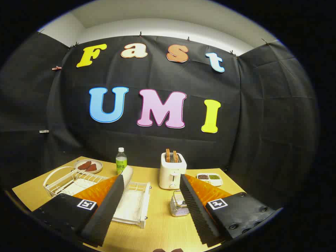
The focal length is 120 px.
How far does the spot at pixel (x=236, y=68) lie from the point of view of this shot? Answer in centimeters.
The depth is 91.5 centimeters.
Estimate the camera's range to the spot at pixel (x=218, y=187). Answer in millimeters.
The camera is 501 millimeters from the spot at pixel (x=218, y=187).
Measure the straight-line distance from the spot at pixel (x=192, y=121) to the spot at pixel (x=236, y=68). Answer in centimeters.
87.1 centimeters or so.
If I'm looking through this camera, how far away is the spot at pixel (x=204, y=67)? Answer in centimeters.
84.9 centimeters from the camera.
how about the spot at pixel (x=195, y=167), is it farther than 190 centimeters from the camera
no
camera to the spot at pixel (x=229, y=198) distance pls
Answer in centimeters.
Around 6.6 centimeters.
